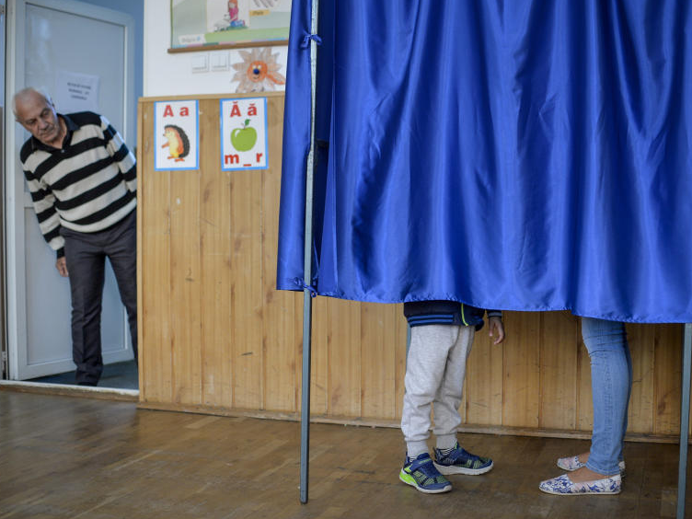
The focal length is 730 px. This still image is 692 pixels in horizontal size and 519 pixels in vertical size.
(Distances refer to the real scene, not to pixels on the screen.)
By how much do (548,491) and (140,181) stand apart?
2126 millimetres

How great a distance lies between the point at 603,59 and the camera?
1.85m

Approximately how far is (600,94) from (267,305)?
166cm

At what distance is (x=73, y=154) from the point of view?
3557 mm

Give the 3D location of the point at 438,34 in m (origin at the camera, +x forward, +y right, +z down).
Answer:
(2.00, 0.26, -0.62)

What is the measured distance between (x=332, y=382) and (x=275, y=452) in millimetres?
483

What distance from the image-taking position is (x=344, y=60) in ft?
6.84

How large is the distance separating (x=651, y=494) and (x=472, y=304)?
0.77m

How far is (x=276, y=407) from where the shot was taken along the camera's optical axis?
3046mm

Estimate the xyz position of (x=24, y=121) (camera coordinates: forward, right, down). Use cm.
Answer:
(345, -150, -64)

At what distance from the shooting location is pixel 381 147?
2.04 meters

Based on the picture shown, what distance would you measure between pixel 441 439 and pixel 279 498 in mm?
547

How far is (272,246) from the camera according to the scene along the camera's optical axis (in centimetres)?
300

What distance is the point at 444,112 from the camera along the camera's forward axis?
1.98m

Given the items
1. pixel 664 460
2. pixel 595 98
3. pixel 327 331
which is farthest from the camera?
pixel 327 331

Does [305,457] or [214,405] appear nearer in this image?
[305,457]

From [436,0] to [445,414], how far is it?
1.23 m

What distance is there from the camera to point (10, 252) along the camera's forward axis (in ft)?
12.2

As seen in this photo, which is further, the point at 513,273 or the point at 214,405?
the point at 214,405

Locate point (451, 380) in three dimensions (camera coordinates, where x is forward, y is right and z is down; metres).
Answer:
(2.19, 0.32, 0.37)

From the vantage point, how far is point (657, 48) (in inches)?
71.6

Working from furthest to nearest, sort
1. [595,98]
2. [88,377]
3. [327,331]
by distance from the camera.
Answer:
[88,377] > [327,331] > [595,98]

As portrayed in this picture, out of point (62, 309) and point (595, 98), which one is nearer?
point (595, 98)
